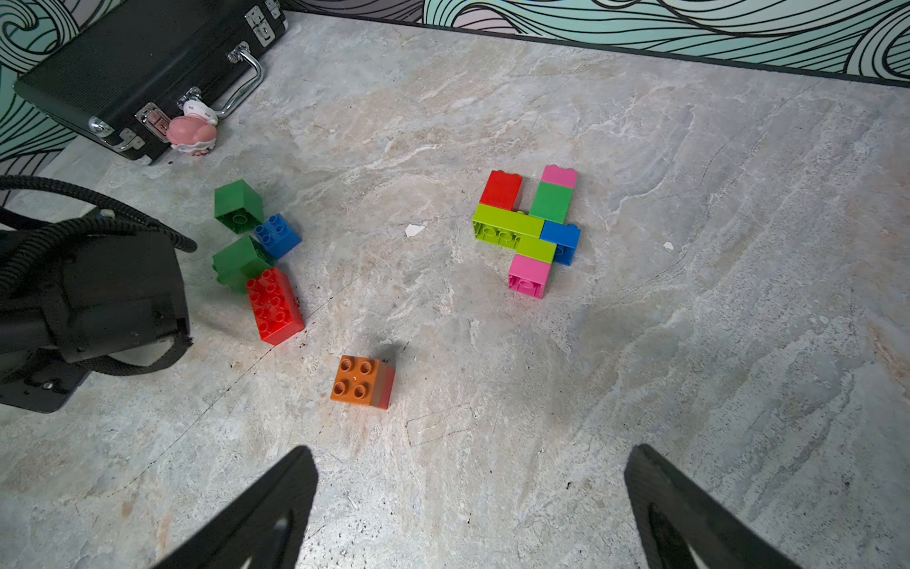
Width-wise, the small blue brick at (x=278, y=235) comes in at 3.3 centimeters.
In the real scene, the red brick at (x=273, y=305) and the small blue brick at (x=278, y=235) are separated by 7.5 centimeters, point to point.
